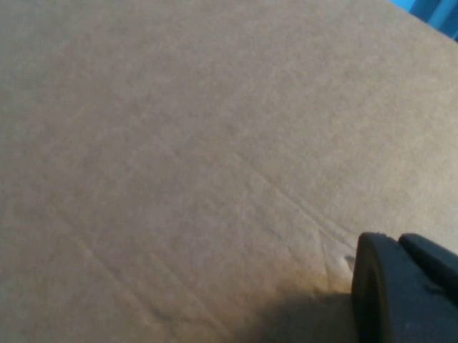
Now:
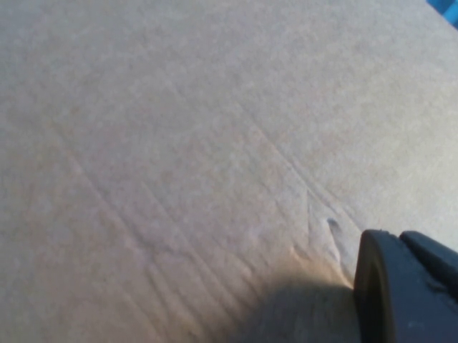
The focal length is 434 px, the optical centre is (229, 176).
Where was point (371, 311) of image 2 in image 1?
on the gripper
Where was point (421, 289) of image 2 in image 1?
on the gripper
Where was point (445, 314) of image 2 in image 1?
on the gripper
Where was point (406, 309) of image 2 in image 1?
on the gripper
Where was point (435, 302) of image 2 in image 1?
on the gripper
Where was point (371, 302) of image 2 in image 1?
on the gripper
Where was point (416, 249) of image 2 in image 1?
on the gripper
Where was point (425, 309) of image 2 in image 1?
on the gripper
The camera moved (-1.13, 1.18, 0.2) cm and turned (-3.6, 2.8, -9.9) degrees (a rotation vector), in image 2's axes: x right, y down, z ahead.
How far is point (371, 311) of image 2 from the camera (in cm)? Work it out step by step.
In image 1: it moves with the camera, so can't triangulate
Depth ≈ 10.3 cm
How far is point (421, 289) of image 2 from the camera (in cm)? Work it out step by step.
In image 1: it moves with the camera, so can't triangulate
Depth ≈ 8.6 cm
